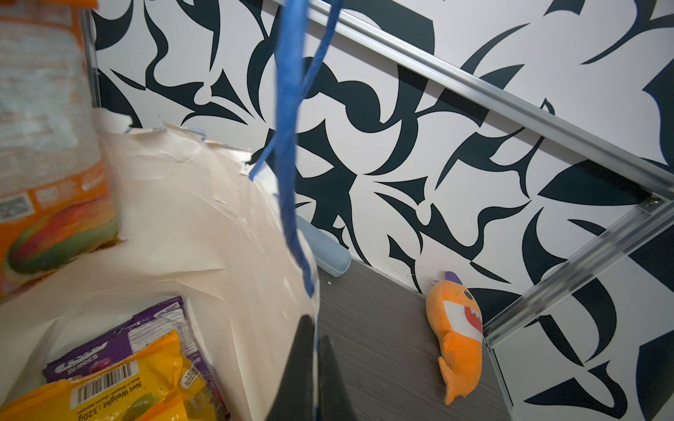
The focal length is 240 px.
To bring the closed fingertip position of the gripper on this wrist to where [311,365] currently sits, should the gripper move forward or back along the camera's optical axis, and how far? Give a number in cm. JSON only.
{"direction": "back", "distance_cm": 2.4}

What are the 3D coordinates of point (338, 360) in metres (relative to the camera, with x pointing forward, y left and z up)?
(0.383, -0.024, -0.225)

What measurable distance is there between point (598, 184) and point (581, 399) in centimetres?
35.7

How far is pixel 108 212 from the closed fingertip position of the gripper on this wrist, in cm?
18.3

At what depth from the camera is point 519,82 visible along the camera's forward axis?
395 millimetres

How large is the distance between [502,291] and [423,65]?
517 mm

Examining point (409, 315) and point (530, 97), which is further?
point (409, 315)

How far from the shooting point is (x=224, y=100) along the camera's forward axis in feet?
1.83

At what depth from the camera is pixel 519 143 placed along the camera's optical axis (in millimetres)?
436

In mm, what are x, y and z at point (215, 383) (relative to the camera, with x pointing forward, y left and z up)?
(239, 111, -162)

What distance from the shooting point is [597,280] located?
46.5 cm

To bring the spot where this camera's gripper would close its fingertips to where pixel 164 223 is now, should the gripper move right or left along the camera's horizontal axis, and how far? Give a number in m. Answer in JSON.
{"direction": "left", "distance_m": 0.137}

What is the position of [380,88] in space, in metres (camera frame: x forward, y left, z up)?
(0.460, -0.108, 0.226)

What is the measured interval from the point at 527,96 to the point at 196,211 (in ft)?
1.73

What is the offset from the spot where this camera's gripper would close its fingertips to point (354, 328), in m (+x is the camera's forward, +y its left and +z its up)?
(0.345, -0.056, -0.151)

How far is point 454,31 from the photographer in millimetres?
388

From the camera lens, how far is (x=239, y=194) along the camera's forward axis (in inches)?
6.51

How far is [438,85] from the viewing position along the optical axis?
431mm

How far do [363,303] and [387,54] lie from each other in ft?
1.45

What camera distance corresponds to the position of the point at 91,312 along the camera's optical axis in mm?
243

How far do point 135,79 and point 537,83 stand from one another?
86.5 cm

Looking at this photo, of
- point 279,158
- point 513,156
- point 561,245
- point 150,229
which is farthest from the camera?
point 561,245

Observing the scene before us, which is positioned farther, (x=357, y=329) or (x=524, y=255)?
(x=524, y=255)

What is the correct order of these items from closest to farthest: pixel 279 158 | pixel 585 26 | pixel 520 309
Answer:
pixel 279 158, pixel 585 26, pixel 520 309

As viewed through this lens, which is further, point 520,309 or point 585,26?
point 520,309

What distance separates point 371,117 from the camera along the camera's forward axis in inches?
19.17

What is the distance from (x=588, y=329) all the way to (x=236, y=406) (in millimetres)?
625
